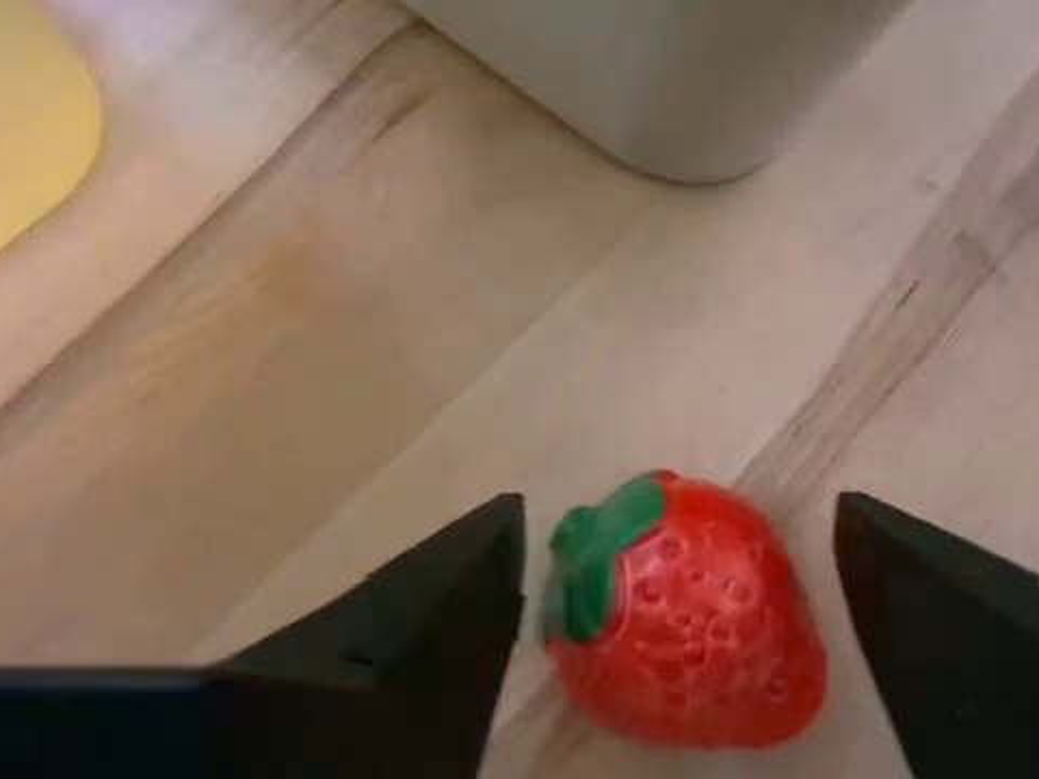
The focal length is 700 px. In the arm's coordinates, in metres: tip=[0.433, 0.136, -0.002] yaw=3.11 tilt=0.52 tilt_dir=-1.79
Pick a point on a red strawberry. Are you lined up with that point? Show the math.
Red strawberry: pixel (680, 617)
Going straight down, the gripper lands at: (685, 518)
Error right in the image ≈ -0.005 m
Error up in the image ≈ -0.012 m
Image right, in the arm's axes = (cos(yaw), sin(yaw)) = (cos(3.11), sin(3.11)) = (-1.000, 0.032)
Image up, in the arm's axes = (-sin(yaw), cos(yaw)) = (-0.032, -1.000)
Move = error right × image right + error up × image up = -0.005 × (-1.000, 0.032) + (-0.012) × (-0.032, -1.000) = (0.005, 0.012) m
New position = tip + move = (0.433, 0.136) + (0.005, 0.012) = (0.438, 0.148) m
Length of the move = √(0.005² + 0.012²) = 0.013 m
Lined up (within 0.02 m)? 0.013 < 0.02, so yes
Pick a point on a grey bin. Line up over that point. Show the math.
Grey bin: pixel (669, 76)
Going straight down, the gripper lands at: (685, 518)
Error right in the image ≈ -0.005 m
Error up in the image ≈ 0.061 m
Image right, in the arm's axes = (cos(yaw), sin(yaw)) = (cos(3.11), sin(3.11)) = (-1.000, 0.032)
Image up, in the arm's axes = (-sin(yaw), cos(yaw)) = (-0.032, -1.000)
Move = error right × image right + error up × image up = -0.005 × (-1.000, 0.032) + 0.061 × (-0.032, -1.000) = (0.003, -0.061) m
New position = tip + move = (0.433, 0.136) + (0.003, -0.061) = (0.436, 0.075) m
Length of the move = √(0.003² + (-0.061)²) = 0.061 m
Lined up to begin with (within 0.02 m)? 0.061 ≥ 0.02, so no
